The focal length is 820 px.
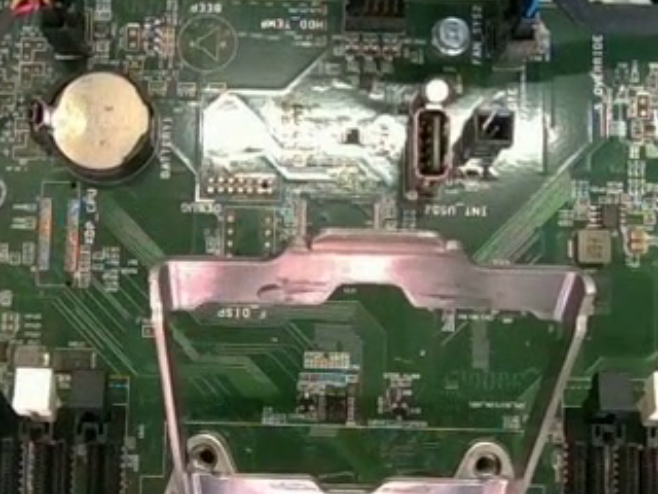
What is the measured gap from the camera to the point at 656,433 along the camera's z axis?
0.154 metres

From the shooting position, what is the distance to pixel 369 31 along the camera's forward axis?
0.176 meters

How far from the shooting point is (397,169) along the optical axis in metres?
0.170

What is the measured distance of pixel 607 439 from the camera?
0.156 metres

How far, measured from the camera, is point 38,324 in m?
0.161

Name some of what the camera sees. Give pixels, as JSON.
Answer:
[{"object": "cpu cover", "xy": [519, 293]}]

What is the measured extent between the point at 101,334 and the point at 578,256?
96 millimetres

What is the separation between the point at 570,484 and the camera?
0.517ft

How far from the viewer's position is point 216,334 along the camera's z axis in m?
0.162

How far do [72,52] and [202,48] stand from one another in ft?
0.087

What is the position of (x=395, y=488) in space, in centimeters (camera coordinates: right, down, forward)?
(1.3, 4.6, 15.2)

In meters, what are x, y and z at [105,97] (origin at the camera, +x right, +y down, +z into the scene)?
(-0.044, -0.029, 0.164)

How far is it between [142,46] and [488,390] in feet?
0.327

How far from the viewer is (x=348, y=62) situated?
17.4 centimetres

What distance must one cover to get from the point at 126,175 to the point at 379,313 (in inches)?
2.29
